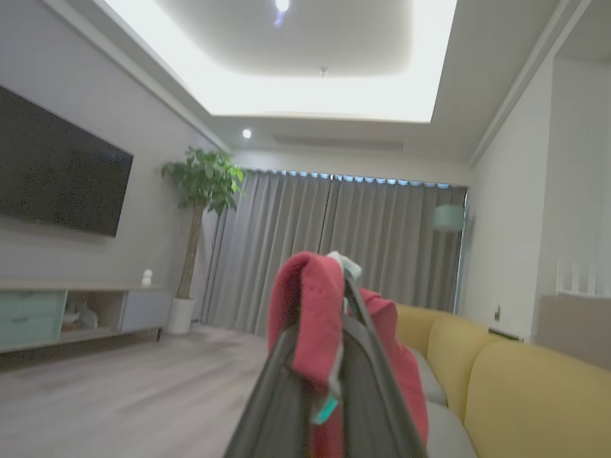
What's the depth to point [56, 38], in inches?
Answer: 86.5
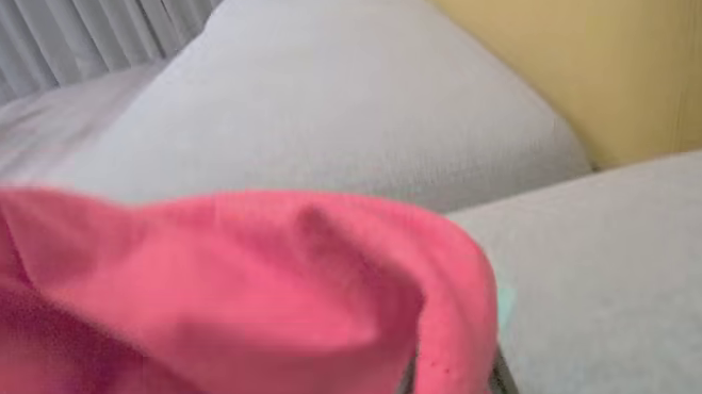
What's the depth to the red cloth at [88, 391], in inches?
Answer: 5.4
